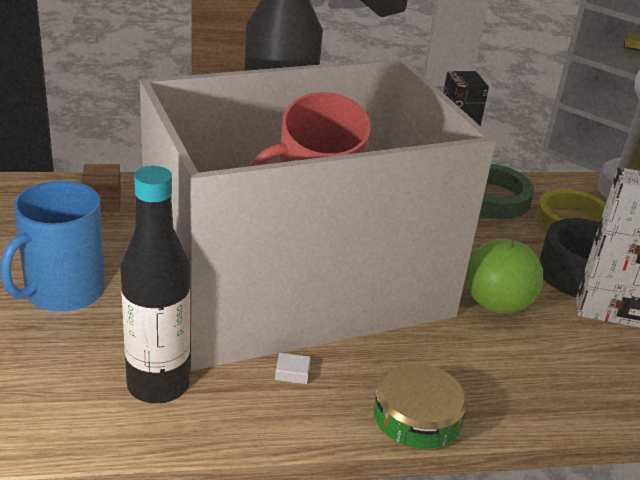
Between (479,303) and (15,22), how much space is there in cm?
148.3

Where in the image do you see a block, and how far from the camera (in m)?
(292,368), 0.860 m

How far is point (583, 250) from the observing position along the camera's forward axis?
1.084m

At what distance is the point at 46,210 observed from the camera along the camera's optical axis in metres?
0.937

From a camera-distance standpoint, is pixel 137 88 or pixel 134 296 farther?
pixel 137 88

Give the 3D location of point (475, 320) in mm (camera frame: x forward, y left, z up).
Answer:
(968, -171, -89)

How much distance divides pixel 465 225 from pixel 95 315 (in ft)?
1.296

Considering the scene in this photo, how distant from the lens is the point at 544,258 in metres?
1.039

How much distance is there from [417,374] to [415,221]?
149 mm

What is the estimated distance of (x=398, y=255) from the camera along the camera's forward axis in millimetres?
884

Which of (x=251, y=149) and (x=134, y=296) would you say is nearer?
(x=134, y=296)

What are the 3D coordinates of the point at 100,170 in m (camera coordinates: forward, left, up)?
(1.077, 0.269, 0.085)

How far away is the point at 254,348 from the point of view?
0.880 meters

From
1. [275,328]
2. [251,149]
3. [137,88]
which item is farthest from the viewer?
[137,88]

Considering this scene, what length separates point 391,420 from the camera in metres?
0.798

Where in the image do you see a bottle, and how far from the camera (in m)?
(155, 295), 0.752 m

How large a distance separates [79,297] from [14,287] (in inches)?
2.71

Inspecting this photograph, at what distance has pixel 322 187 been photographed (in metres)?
0.799

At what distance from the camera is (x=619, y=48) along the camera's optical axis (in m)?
2.704
